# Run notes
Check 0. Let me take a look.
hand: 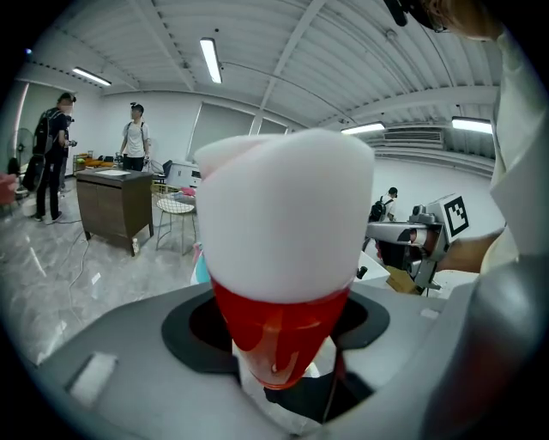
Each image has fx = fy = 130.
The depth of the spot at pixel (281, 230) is 6.1 centimeters.
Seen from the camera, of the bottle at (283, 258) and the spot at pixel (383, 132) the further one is the spot at pixel (383, 132).
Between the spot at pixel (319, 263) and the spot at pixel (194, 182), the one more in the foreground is the spot at pixel (319, 263).
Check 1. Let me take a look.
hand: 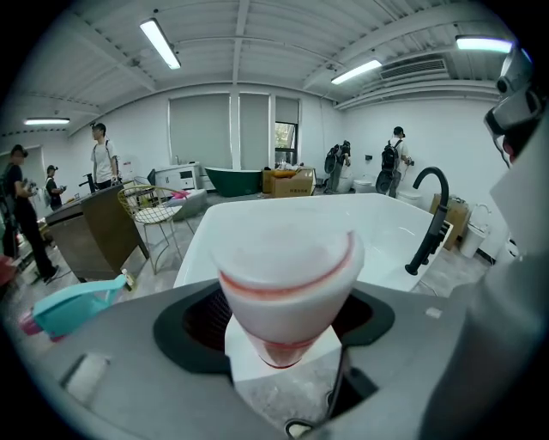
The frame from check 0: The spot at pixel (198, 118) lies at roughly 245.7 centimeters from the camera.
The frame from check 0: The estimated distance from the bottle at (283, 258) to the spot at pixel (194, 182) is 326.7 centimeters.
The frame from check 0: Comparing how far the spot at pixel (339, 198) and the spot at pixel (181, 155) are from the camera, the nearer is the spot at pixel (339, 198).
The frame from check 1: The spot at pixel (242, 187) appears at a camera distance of 254.2 centimeters.
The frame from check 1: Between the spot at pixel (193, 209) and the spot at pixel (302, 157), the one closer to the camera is the spot at pixel (193, 209).
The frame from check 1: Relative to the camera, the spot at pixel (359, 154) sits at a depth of 290.3 centimeters.
